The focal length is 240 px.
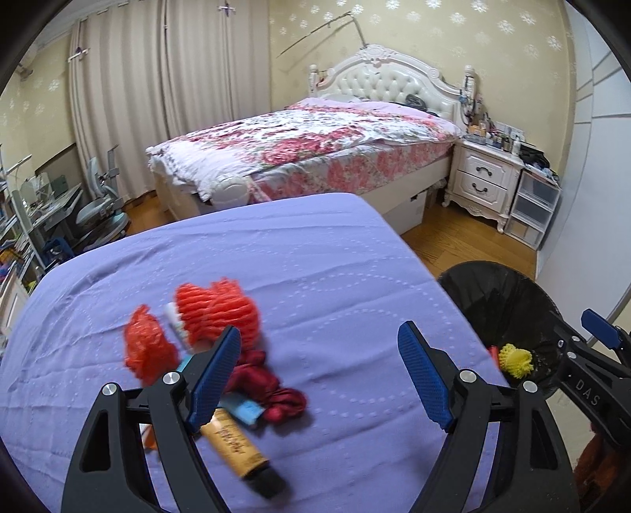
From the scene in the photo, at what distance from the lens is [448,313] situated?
0.20m

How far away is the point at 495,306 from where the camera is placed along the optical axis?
0.35 metres

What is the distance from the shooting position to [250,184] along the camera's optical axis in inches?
21.88

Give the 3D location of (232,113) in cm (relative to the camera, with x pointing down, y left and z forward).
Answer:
(-186.3, 105.3, 240.6)

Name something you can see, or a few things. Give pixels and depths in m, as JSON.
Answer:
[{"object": "purple cloth", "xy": [316, 268], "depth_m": 0.257}]

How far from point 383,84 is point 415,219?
145.7 cm

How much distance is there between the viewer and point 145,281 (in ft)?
0.83

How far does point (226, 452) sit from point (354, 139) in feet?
3.06

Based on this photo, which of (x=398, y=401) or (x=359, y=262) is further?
(x=359, y=262)

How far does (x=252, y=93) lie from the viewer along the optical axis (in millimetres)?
2424

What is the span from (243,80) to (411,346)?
328.9 cm

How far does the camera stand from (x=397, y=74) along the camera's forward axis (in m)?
1.61

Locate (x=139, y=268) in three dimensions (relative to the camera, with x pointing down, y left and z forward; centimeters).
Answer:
(0.5, 25.3, 27.4)

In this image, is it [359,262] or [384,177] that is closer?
[359,262]

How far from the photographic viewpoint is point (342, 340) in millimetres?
190

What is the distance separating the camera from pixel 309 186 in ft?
2.31

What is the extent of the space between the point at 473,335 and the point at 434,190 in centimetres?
167.1

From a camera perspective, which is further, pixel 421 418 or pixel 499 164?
pixel 499 164
